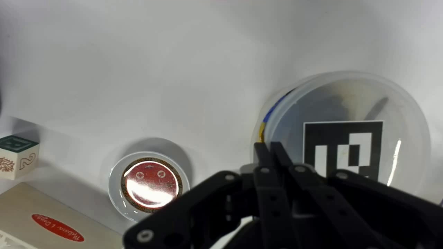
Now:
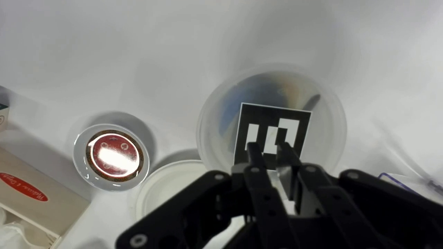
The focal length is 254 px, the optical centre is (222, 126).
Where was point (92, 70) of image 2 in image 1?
[124, 96]
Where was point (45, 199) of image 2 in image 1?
[82, 239]
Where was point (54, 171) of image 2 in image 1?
[88, 207]
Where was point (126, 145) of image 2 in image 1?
[163, 172]
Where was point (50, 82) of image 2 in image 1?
[81, 113]
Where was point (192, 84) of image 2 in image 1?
[230, 101]
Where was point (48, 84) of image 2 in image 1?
[79, 115]
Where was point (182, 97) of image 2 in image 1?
[220, 116]
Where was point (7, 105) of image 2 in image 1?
[37, 142]
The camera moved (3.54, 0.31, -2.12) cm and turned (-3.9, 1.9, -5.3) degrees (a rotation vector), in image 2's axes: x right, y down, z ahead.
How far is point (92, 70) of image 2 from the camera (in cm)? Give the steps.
In image 1: (124, 96)
Lens distortion: small
Corrected for the turn = (124, 96) rotated by (3.9, -1.9, 5.3) degrees = (117, 68)
Parallax in x = 117 - 92 = 25 px
Pixels from centre = 117 - 222 = -105 px
Depth = (focal length * move right - pixels from centre * move ahead) / parallax = (254 * 3.54 - (-105) * (-2.12)) / 25 = (899.16 - 222.6) / 25 = 676.56 / 25 = 27.1 cm
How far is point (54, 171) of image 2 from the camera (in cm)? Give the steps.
In image 1: (88, 207)
Lens distortion: small
Corrected for the turn = (88, 207) rotated by (3.9, -1.9, 5.3) degrees = (73, 177)
Parallax in x = 73 - 54 = 19 px
Pixels from centre = 73 - 222 = -149 px
Depth = (focal length * move right - pixels from centre * move ahead) / parallax = (254 * 3.54 - (-149) * (-2.12)) / 19 = (899.16 - 315.88) / 19 = 583.28 / 19 = 30.7 cm
